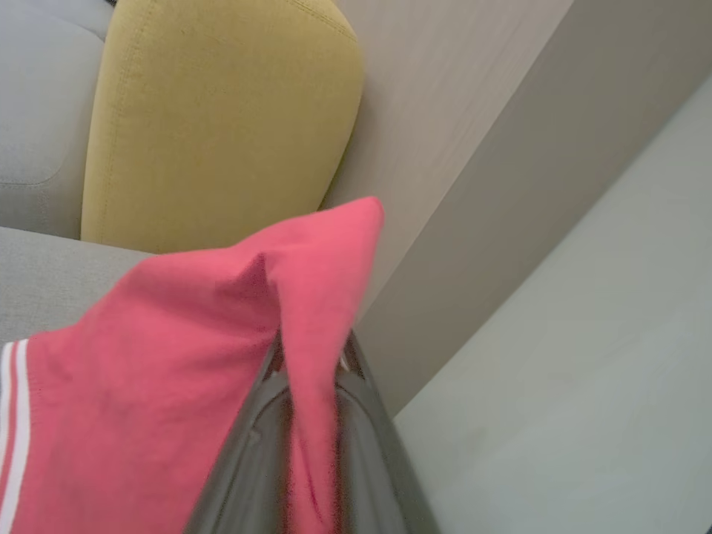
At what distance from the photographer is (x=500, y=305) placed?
0.589 meters

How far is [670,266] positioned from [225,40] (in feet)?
1.780

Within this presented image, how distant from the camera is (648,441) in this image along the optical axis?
417mm

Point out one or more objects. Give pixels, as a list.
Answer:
- red garment [147, 401]

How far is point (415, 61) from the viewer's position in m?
0.468

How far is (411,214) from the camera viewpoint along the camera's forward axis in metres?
0.431

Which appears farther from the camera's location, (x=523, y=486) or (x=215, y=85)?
(x=523, y=486)

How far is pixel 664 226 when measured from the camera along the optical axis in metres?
0.454

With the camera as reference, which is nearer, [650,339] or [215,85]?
[215,85]

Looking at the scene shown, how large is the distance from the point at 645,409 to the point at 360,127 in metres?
0.489

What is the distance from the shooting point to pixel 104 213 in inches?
17.17

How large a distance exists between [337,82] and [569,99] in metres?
0.249

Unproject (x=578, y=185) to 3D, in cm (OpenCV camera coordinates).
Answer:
(26.8, -9.7, 48.2)

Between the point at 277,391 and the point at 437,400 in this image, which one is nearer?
the point at 277,391

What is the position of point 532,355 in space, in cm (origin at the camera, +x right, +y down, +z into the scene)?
(24.6, 12.6, 53.7)

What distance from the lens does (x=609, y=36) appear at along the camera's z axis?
36.3cm

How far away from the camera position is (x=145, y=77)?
36.8 centimetres

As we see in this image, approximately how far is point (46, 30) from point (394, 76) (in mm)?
1062
